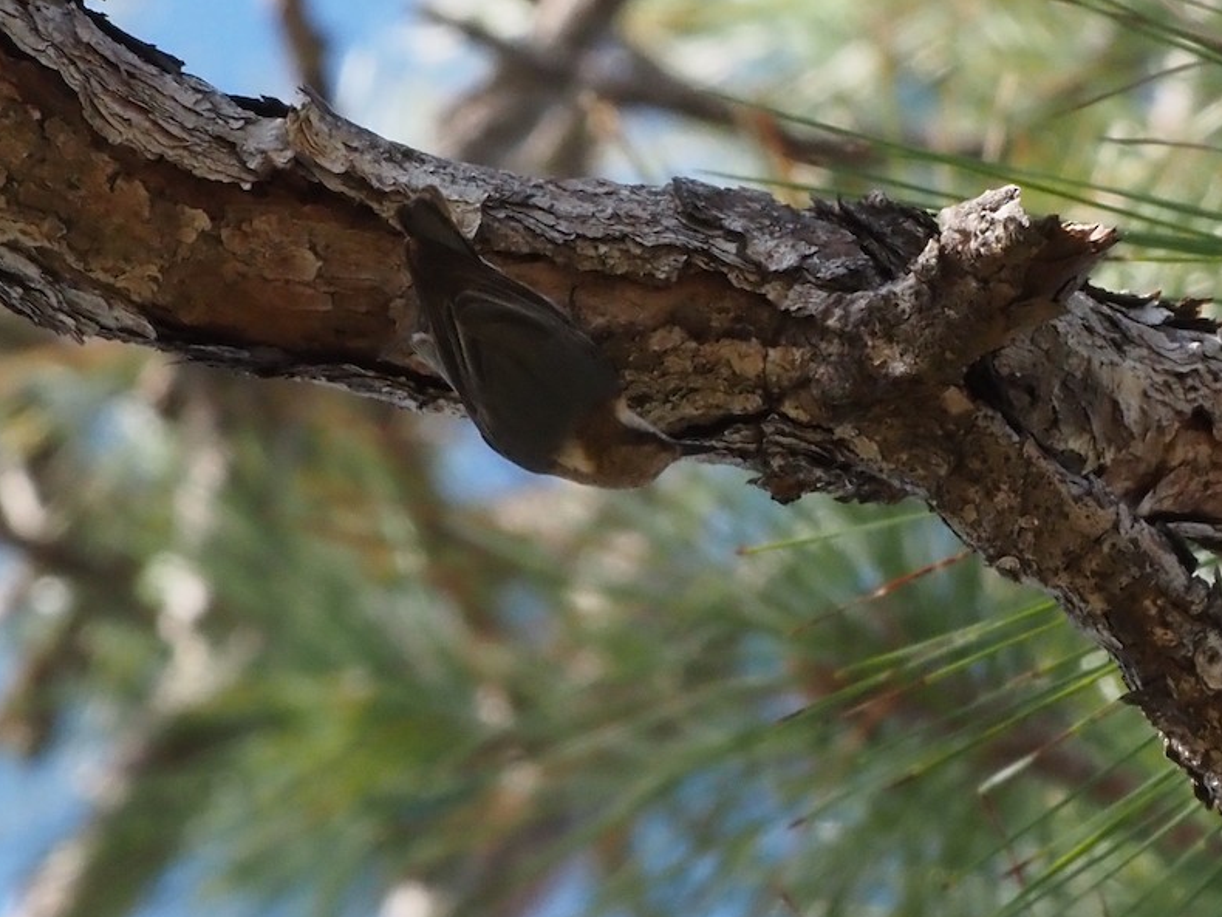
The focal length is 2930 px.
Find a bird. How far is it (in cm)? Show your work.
Position in the image: (523, 364)
Edges: (396, 211), (638, 486)
Size in the image = √((638 − 396)² + (486 − 211)²) = 366 px
Actual size ≈ 9.4 cm
Distance from the camera = focal length × actual size ÷ size in the image = 2930 × 9.4 ÷ 366 = 75.3 cm
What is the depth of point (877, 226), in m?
0.811
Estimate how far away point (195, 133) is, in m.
0.770
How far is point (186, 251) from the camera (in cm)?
76.8
